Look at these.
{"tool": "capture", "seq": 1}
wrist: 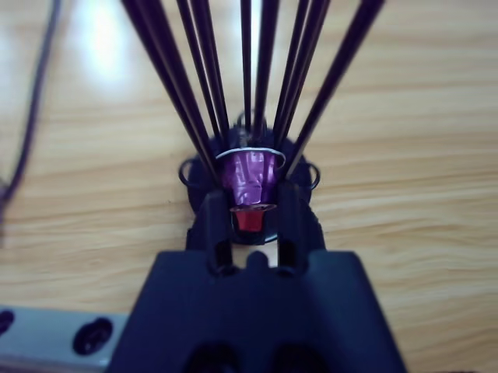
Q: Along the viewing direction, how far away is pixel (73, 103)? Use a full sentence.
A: The range from the camera to pixel (73, 103) is 21.8 centimetres.
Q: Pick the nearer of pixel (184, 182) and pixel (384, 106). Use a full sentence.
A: Of pixel (184, 182) and pixel (384, 106), the lower depth value goes to pixel (184, 182).
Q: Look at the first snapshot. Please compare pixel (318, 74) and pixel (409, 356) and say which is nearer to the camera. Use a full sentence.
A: Out of pixel (318, 74) and pixel (409, 356), closest to the camera is pixel (409, 356).
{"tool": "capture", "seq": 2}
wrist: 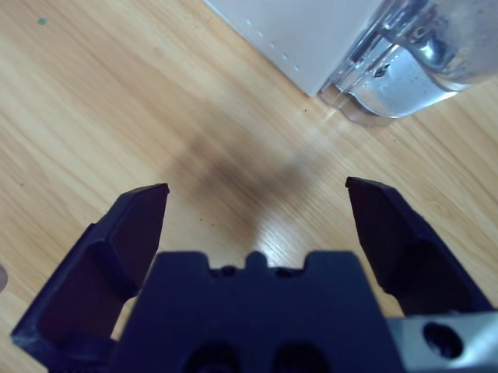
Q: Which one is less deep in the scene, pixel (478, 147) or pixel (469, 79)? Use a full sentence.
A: Checking pixel (478, 147) against pixel (469, 79), the one with less depth is pixel (469, 79).
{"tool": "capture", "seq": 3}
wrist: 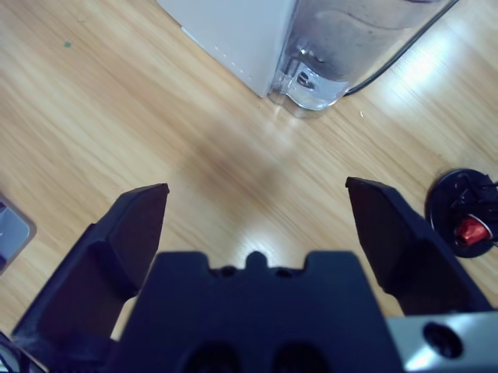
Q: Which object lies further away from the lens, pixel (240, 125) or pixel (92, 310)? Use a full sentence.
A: Ranking pixel (240, 125) and pixel (92, 310) by depth, the farther comes out as pixel (240, 125).
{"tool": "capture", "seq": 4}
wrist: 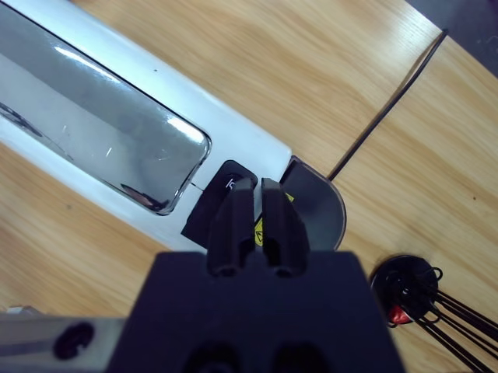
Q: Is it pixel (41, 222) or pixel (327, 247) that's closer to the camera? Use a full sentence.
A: Comparing how far pixel (41, 222) and pixel (327, 247) are from the camera, the nearer is pixel (327, 247).
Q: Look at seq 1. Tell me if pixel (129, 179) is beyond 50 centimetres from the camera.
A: no
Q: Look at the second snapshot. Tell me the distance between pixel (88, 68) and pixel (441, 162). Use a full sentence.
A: The real-world distance between pixel (88, 68) and pixel (441, 162) is approximately 30.5 centimetres.
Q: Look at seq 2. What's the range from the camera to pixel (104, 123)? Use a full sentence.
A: The distance from the camera to pixel (104, 123) is 18.2 centimetres.
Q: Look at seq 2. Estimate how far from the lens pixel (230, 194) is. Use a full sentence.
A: By my estimate, pixel (230, 194) is 18.8 centimetres from the camera.
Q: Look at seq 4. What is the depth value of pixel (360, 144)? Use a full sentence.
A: The camera sees pixel (360, 144) at a depth of 33.8 centimetres.
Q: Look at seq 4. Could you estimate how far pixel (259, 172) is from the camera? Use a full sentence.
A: Measured from the camera, pixel (259, 172) is 12.4 centimetres away.
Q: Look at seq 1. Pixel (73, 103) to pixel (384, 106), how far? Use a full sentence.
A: The real-world distance between pixel (73, 103) and pixel (384, 106) is approximately 30.6 centimetres.
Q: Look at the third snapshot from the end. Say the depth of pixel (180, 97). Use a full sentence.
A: The image puts pixel (180, 97) at a depth of 18.6 centimetres.
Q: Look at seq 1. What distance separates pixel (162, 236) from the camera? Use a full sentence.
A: By my estimate, pixel (162, 236) is 19.8 centimetres from the camera.
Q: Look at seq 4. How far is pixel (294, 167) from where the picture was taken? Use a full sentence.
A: Pixel (294, 167) is at a depth of 17.2 centimetres.
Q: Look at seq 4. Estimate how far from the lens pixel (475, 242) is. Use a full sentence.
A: Relative to the camera, pixel (475, 242) sits at a depth of 36.1 centimetres.
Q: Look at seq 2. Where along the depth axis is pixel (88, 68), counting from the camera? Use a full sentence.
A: Pixel (88, 68) lies at roughly 18.1 centimetres from the camera.
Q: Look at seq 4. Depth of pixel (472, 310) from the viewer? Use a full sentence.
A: Pixel (472, 310) sits 36.8 centimetres from the camera.
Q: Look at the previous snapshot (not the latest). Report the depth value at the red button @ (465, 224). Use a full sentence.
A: The depth at the red button @ (465, 224) is 25.3 centimetres.
